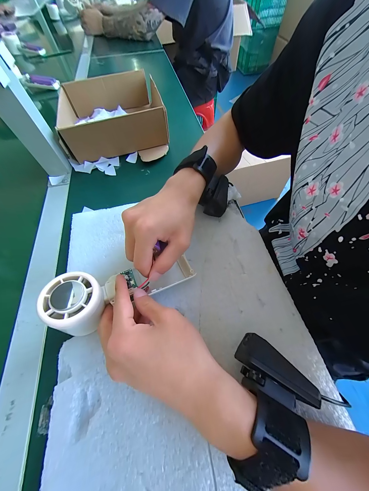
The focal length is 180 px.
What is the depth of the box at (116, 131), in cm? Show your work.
Edge pixels: (56, 116), (167, 116)
Physical size ≈ 25.0 cm
Size in pixels = 167 - 56 = 111 px
Depth = focal length × physical size / size in pixels = 180 × 25.0 / 111 = 40.5 cm
